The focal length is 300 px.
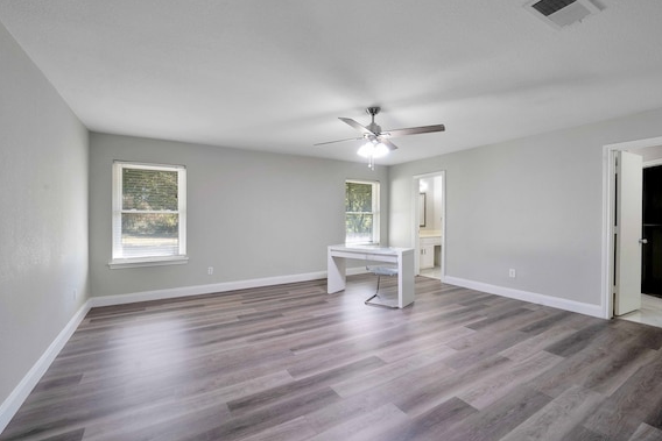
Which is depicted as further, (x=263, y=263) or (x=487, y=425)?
(x=263, y=263)

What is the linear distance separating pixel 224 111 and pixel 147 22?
1523 mm

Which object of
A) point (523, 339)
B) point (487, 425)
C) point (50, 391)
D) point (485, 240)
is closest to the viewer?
point (487, 425)

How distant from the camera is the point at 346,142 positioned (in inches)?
188

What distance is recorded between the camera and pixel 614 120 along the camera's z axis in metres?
3.68

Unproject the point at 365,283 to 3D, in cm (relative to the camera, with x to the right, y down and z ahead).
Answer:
(65, 120, 574)

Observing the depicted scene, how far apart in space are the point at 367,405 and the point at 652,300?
516 cm

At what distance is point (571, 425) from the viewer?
5.99 ft

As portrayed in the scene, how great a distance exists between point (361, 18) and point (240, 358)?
109 inches

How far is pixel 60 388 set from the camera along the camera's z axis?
220cm

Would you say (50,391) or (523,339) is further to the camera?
(523,339)

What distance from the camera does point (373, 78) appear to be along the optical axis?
260 cm

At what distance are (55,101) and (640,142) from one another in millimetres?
6051

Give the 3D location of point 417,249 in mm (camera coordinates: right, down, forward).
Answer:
(1912, 650, 6691)

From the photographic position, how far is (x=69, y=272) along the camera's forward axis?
10.3 ft

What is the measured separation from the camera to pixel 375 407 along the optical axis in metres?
1.98

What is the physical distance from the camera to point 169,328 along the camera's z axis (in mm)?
3369

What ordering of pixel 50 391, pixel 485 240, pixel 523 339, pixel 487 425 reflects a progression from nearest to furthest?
1. pixel 487 425
2. pixel 50 391
3. pixel 523 339
4. pixel 485 240

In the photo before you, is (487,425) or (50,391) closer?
(487,425)

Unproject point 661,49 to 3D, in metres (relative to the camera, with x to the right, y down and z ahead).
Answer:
(2.33, -1.21, 2.18)

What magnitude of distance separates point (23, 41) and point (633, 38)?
4056mm

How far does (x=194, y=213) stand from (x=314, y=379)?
138 inches

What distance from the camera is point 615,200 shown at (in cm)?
376
